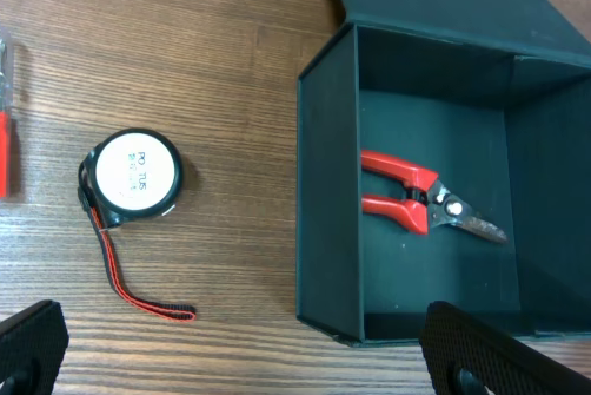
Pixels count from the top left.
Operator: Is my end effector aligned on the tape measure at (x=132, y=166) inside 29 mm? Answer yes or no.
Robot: No.
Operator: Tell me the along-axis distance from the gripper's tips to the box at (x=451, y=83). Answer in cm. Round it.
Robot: 22
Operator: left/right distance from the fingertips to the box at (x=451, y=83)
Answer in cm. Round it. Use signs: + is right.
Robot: +16
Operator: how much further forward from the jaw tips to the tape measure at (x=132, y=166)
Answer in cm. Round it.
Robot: 13
